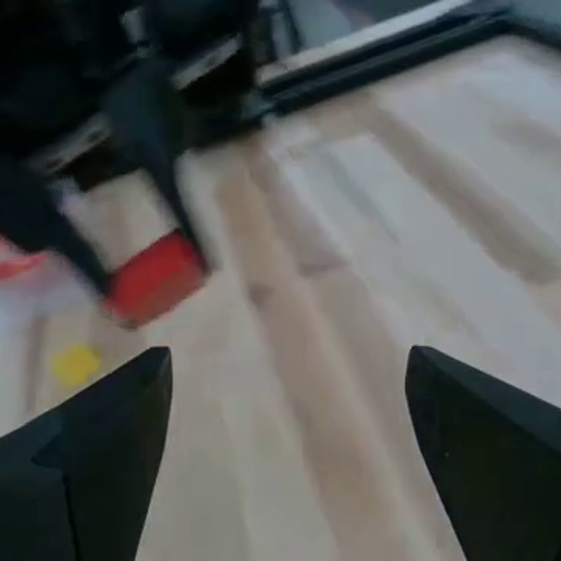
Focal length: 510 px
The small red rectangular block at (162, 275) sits 7.4 cm from the gripper's fingertips.
